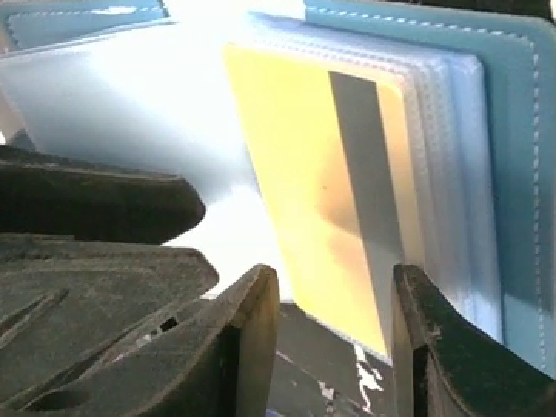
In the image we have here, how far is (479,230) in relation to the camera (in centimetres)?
13.4

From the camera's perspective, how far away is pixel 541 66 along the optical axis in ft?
0.358

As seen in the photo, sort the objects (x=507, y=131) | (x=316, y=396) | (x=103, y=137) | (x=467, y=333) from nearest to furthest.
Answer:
1. (x=467, y=333)
2. (x=507, y=131)
3. (x=103, y=137)
4. (x=316, y=396)

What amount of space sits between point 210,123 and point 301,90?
4.6 centimetres

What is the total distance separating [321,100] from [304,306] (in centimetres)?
7.9

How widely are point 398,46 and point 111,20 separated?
0.091 metres

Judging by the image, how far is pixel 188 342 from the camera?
9.9 centimetres

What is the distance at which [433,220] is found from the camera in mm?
133

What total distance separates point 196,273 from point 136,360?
0.077m

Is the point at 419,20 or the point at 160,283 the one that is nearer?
the point at 419,20

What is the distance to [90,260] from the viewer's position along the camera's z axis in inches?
6.30

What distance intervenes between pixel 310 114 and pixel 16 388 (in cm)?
9.9

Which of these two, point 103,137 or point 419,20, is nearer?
point 419,20

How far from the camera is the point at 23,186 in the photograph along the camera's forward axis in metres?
0.176

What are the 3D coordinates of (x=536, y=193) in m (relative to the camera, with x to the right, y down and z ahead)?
(0.050, -0.003, 0.123)

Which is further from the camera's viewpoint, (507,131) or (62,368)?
(62,368)

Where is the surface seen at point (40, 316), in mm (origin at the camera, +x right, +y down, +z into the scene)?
(-54, 25, 162)

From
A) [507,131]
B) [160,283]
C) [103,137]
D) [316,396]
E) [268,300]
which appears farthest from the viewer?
[316,396]

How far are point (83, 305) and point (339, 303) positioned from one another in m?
0.064

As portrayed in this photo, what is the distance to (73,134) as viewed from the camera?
0.672ft

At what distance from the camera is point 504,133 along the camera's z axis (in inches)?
4.74

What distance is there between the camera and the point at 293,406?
0.311 meters

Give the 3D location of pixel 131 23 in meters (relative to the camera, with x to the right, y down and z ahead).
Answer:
(-0.037, -0.048, 0.180)
